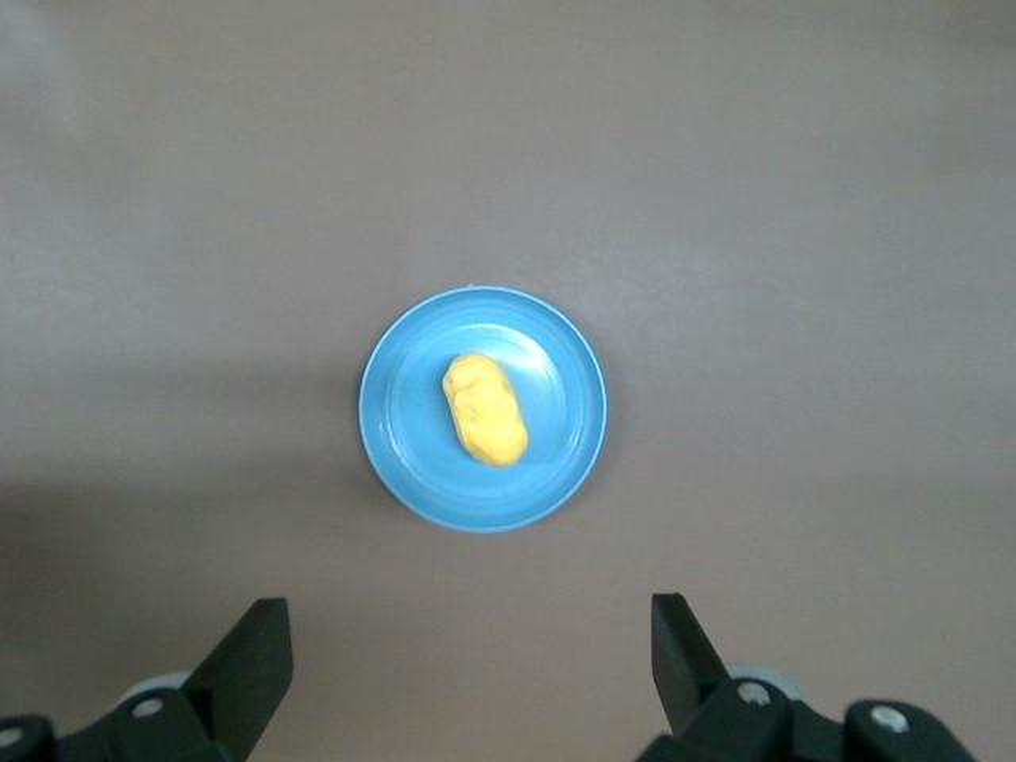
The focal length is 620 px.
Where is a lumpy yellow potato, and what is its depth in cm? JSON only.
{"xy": [484, 407], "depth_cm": 45.7}
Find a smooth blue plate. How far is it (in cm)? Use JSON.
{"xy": [548, 461], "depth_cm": 51.1}
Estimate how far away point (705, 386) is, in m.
0.52
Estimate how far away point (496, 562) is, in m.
0.52
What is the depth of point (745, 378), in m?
0.52
